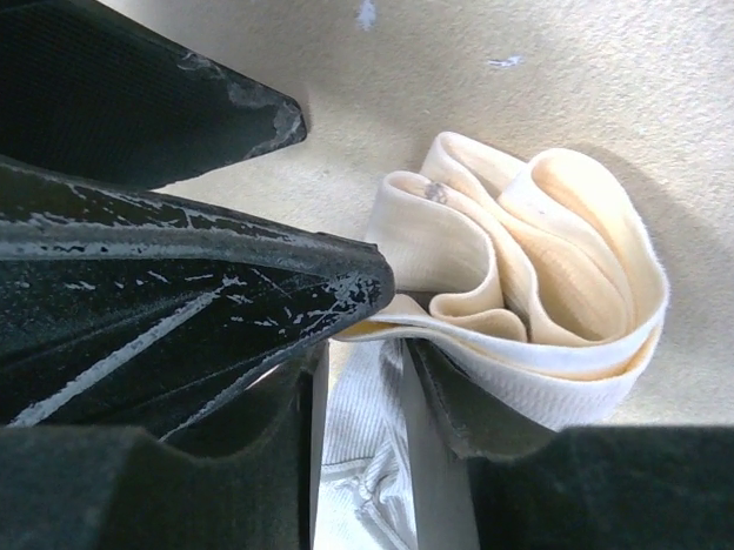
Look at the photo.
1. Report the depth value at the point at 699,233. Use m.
0.119 m
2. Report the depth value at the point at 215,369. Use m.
0.092 m
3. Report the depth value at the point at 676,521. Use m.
0.030 m
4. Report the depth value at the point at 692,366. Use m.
0.136 m
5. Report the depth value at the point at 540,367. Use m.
0.110 m
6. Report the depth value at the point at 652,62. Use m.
0.107 m
